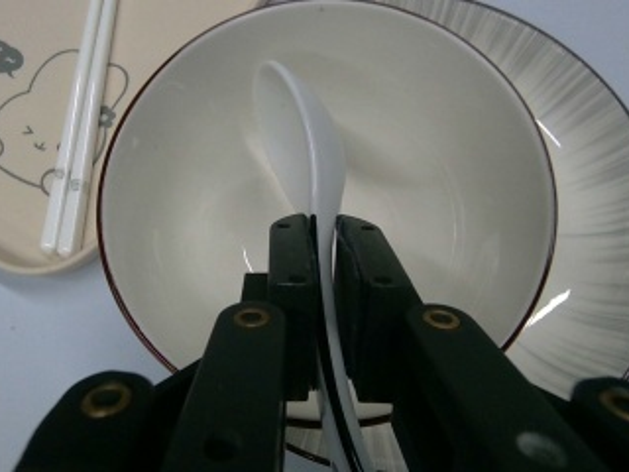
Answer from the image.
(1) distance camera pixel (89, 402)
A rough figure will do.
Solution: 6 cm
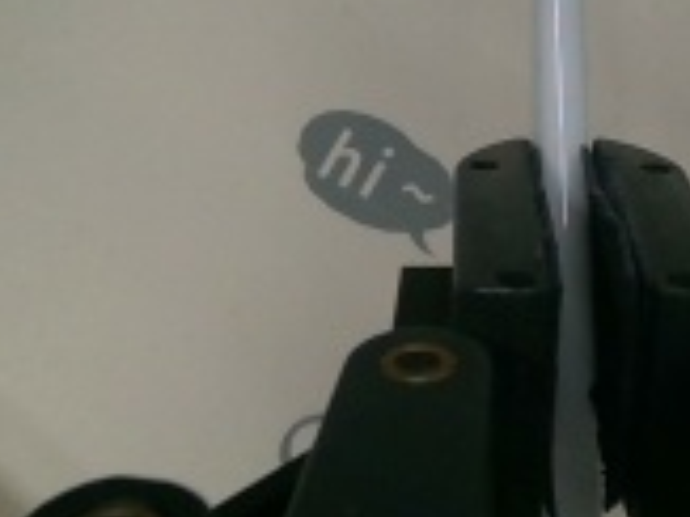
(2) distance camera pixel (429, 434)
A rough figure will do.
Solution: 6 cm
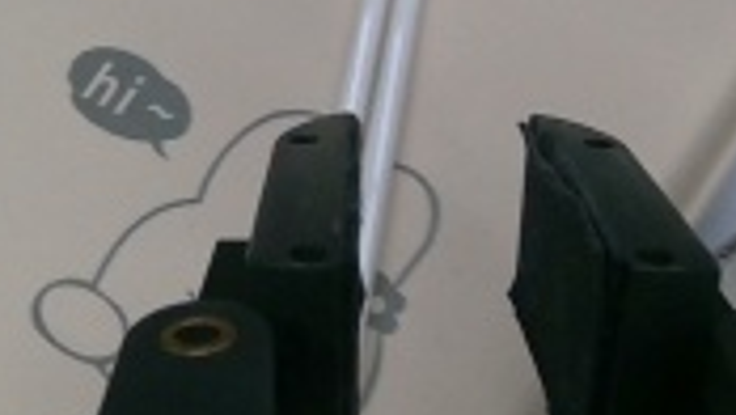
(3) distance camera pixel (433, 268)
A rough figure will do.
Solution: 19 cm
